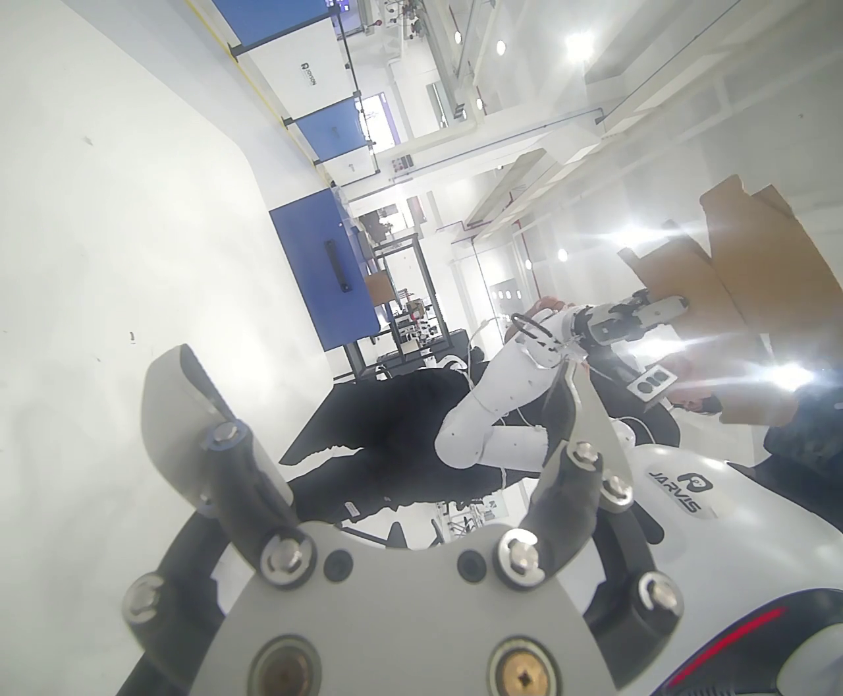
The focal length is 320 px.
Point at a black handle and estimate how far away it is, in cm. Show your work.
Position in the image: (329, 245)
Endpoints: (328, 241), (346, 292)
Apparent size = √((346 − 328)² + (292 − 241)²) = 54 px
Actual size ≈ 14.0 cm
Distance = focal length × actual size / apparent size = 320 × 14.0 / 54 = 83.0 cm
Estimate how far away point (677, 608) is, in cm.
5.9
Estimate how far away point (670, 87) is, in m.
3.433
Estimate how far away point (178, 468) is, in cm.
7.4
